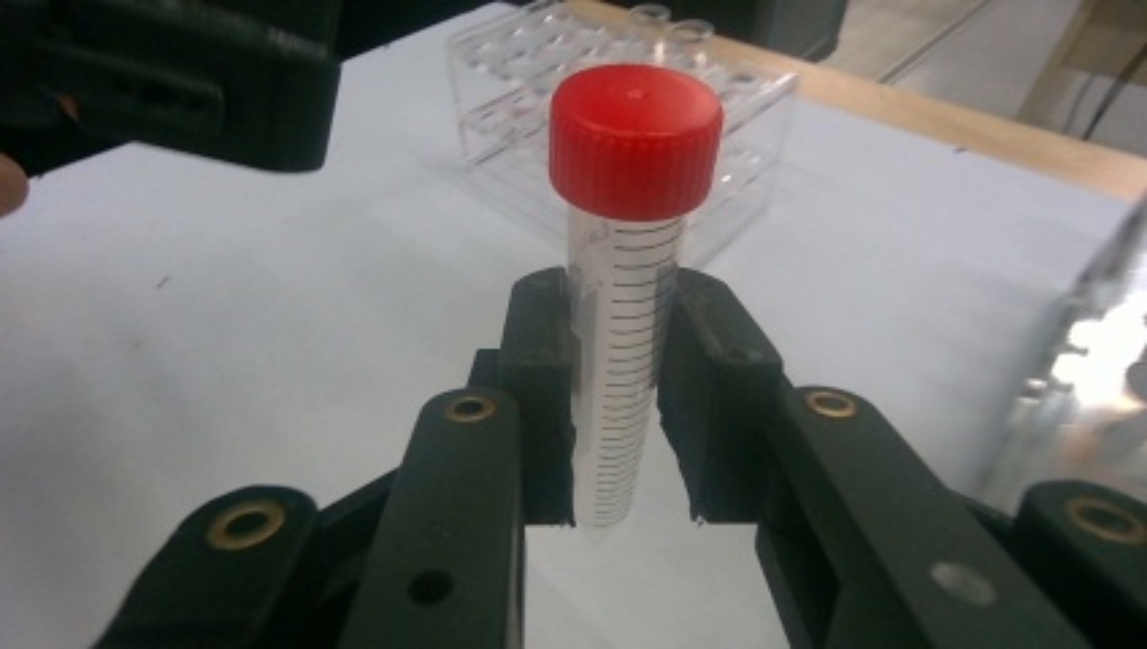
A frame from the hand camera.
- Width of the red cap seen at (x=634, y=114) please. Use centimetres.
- 1.8 cm
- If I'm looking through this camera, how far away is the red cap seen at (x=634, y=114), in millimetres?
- 62 mm
